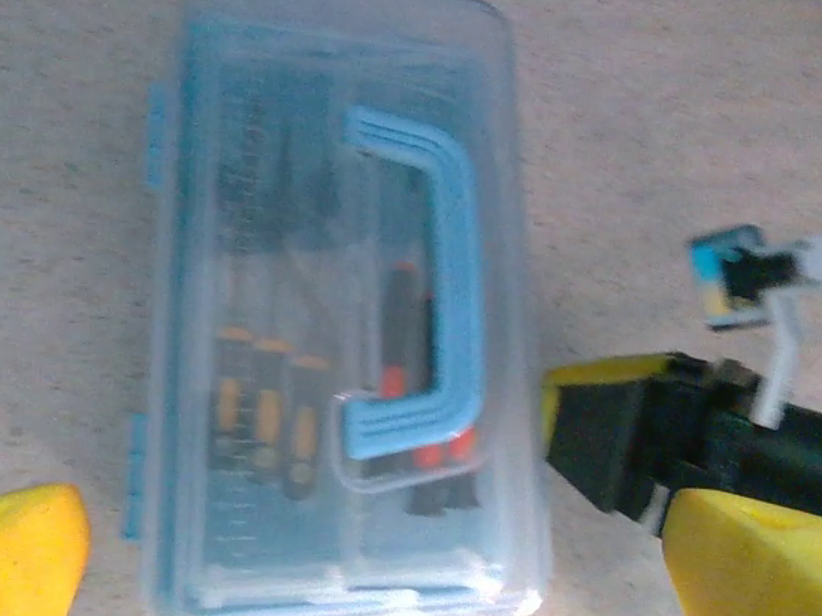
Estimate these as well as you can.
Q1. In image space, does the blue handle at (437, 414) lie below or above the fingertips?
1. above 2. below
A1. 1

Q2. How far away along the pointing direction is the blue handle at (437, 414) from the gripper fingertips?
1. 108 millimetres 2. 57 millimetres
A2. 1

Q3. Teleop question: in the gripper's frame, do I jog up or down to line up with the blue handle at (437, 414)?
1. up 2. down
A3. 2

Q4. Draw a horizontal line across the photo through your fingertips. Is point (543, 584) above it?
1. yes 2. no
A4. 2

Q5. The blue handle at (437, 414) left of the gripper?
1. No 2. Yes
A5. 1

